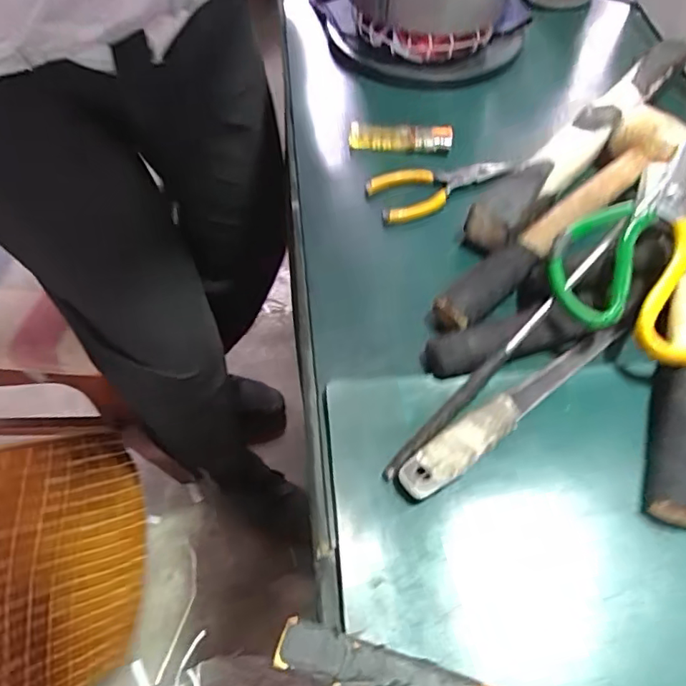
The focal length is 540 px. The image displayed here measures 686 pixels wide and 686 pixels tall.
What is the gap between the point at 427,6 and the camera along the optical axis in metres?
0.474

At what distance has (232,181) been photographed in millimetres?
629

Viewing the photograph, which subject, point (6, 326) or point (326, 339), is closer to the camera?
point (326, 339)

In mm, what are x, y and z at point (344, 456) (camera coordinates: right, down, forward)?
(1, 63, 301)

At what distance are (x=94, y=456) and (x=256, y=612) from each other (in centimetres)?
40.4

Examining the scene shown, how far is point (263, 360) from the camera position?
4.007 ft

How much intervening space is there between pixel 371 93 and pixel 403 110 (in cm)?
3.5

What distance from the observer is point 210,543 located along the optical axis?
39.22 inches

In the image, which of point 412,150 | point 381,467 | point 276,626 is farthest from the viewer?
point 276,626

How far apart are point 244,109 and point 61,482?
518mm

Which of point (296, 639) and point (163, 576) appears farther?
point (163, 576)

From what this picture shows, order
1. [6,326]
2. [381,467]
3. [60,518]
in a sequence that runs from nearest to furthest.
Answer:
[381,467] → [6,326] → [60,518]

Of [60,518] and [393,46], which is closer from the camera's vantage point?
[393,46]

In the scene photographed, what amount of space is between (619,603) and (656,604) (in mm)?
28

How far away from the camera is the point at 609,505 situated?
51.8cm

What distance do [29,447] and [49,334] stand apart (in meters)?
0.147

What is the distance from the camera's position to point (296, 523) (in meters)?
1.015

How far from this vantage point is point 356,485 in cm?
29.2

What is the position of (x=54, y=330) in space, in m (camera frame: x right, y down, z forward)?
(-0.330, -0.014, 0.618)

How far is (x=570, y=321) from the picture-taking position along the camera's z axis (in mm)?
327

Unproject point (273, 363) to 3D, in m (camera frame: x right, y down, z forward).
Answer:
(-0.157, 0.046, 1.219)

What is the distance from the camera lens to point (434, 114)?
520 mm

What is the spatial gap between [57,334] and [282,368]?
24.74 inches
